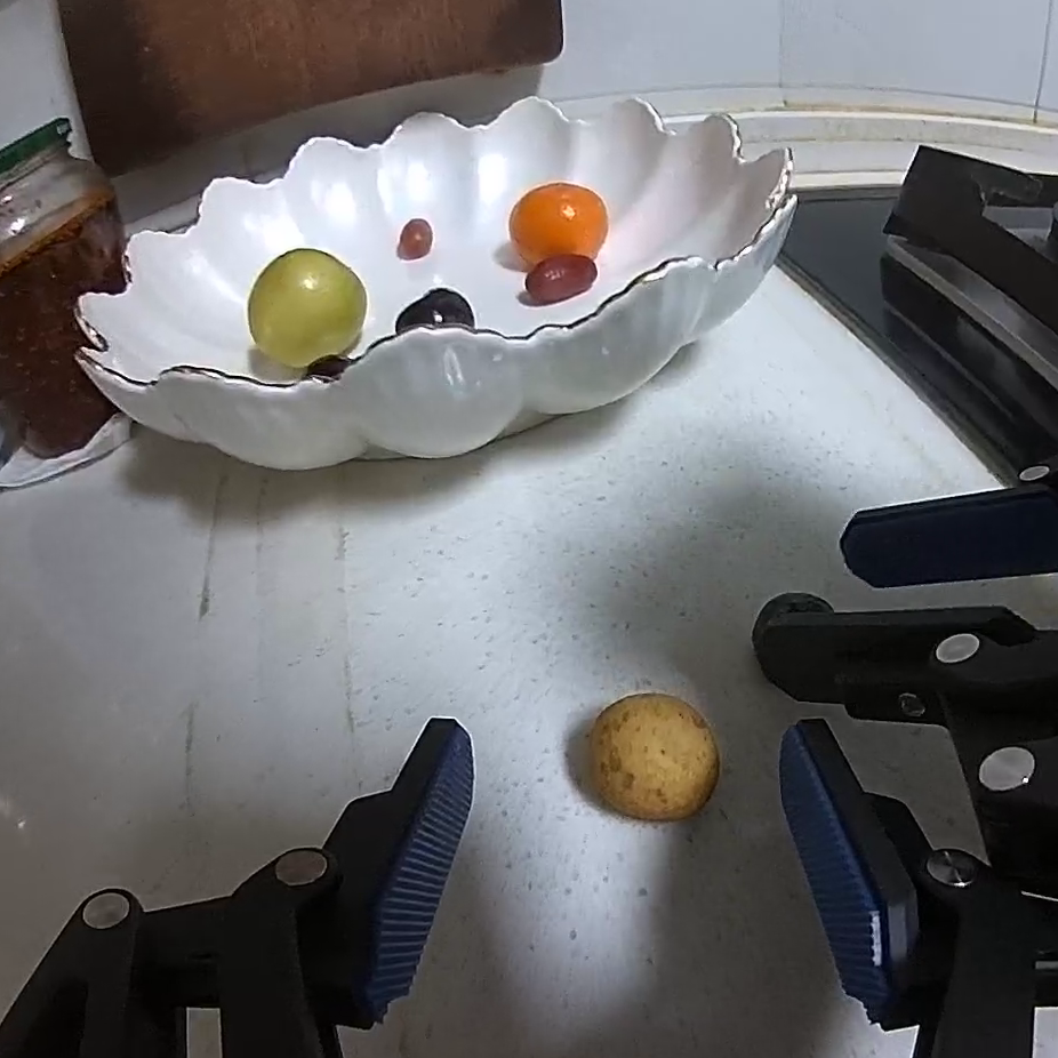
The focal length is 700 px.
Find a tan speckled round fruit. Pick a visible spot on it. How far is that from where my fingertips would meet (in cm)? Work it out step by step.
Where the fingertips would meet: at (624, 736), depth ≈ 13.1 cm
Tan speckled round fruit: at (651, 756), depth ≈ 13.0 cm
Ahead = object depth − fingertip depth = 13.0 − 13.1 = -0.1 cm
Right of the fingertips ≈ 0.5 cm
Down from the fingertips ≈ 0.4 cm
Distance = √(ahead² + right² + down²) = √((-0.1)² + 0.5² + 0.4²) = 0.6 cm
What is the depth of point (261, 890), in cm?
6.8
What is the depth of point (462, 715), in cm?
16.1
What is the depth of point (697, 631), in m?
0.174
